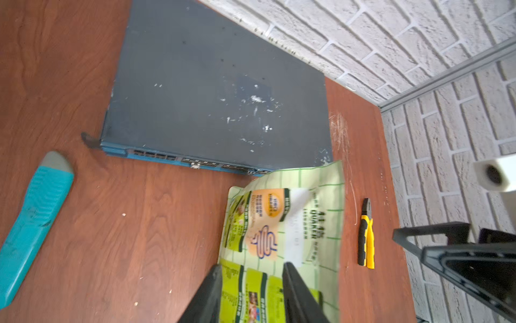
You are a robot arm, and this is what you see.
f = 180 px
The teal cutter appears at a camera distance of 21.6 cm.
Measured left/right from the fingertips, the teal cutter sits 24.2 cm to the left.
